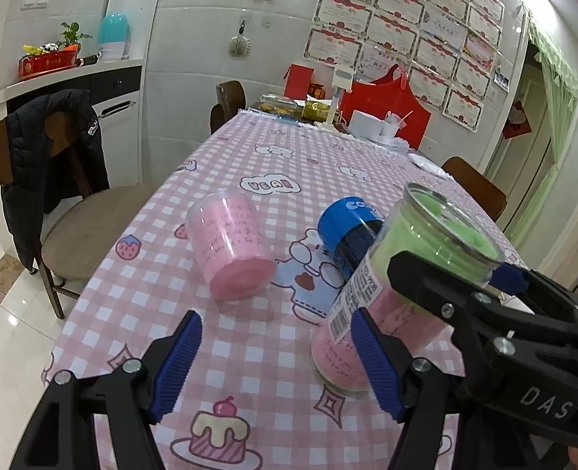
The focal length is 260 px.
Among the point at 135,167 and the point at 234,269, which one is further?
the point at 135,167

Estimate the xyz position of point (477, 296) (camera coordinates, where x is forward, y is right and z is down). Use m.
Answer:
(0.072, 0.067, 0.020)

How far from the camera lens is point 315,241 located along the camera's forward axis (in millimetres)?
300

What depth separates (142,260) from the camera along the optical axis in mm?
208

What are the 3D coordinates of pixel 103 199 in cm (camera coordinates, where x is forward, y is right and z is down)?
(73.1, -64.1, -13.2)

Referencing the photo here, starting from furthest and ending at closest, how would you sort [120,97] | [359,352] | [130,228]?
[120,97] > [130,228] > [359,352]

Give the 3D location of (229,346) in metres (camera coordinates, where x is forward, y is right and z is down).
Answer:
(0.171, -0.043, 0.080)

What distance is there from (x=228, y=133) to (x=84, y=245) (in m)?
0.51

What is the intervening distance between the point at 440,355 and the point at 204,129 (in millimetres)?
1424

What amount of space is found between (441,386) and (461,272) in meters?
0.06

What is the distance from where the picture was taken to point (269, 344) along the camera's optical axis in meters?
0.18

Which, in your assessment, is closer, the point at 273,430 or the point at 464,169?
the point at 273,430

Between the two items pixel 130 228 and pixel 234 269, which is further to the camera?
pixel 130 228

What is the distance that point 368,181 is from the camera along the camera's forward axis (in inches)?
20.25

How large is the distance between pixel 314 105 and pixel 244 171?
2.039 feet

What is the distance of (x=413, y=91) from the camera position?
1123mm

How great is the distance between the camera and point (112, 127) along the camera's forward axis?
0.98 metres

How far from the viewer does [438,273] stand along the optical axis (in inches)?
3.61

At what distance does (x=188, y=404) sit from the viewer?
5.04 inches

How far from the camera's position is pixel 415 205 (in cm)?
10.7

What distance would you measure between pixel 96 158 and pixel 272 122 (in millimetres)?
620

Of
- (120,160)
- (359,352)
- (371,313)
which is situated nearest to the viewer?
(359,352)

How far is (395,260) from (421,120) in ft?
4.04
